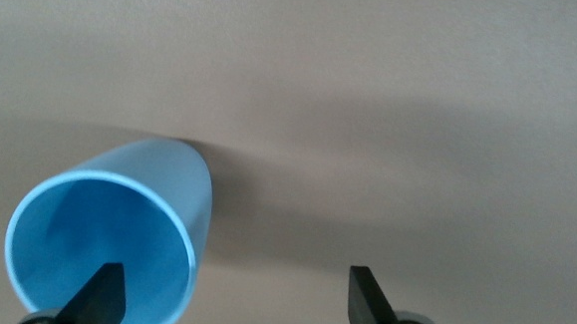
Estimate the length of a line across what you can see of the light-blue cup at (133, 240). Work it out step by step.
Actual size: about 7.4 cm
Edge pixels: (15, 210), (200, 258)
Size in the image = sqrt((200 - 15)^2 + (258 - 210)^2) = 191 px
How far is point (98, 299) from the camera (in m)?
0.127
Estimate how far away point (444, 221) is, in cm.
25.6
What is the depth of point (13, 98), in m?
0.245
